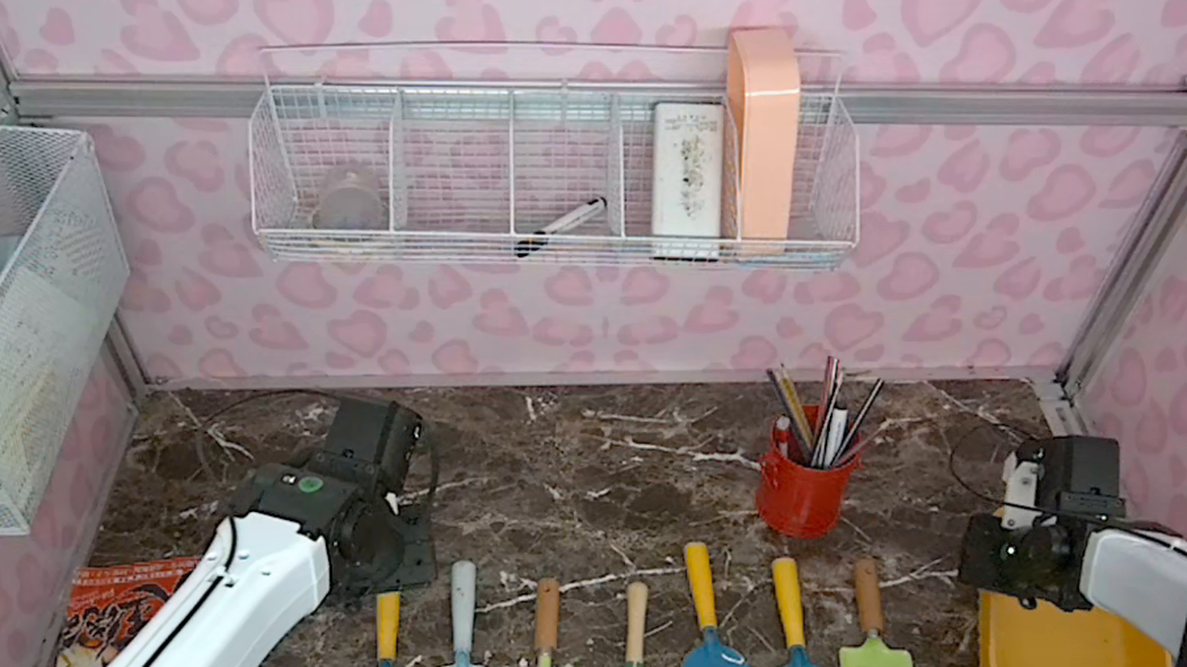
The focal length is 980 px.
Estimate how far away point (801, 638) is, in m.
0.986
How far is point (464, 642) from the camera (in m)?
0.984
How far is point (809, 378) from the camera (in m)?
1.041
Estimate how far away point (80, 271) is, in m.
0.944
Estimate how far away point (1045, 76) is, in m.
0.979
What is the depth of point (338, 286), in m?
1.170
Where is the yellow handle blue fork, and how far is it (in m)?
(712, 662), 0.979 m
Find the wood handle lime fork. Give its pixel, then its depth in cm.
(875, 658), 98.5 cm
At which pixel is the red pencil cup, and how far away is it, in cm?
(798, 499), 105.0 cm
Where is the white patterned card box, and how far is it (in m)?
(687, 141), 0.930 m
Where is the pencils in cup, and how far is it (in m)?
(841, 436), 1.036 m
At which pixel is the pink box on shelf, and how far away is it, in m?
(766, 83), 0.829 m
